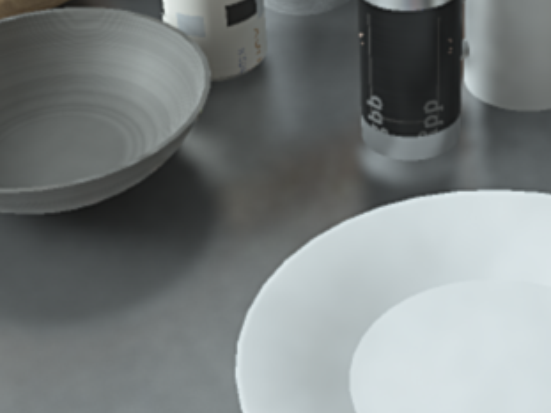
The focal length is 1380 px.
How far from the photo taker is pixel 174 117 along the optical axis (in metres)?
0.752

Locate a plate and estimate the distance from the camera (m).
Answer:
(507,381), 0.599 m

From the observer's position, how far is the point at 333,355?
24.20 inches

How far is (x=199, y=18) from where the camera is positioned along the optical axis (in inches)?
30.70

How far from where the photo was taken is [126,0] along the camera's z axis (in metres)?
0.897

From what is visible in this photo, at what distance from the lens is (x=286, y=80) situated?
2.648 ft

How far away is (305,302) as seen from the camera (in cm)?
63.3

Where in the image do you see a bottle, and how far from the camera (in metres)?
[410,16], 0.683 metres
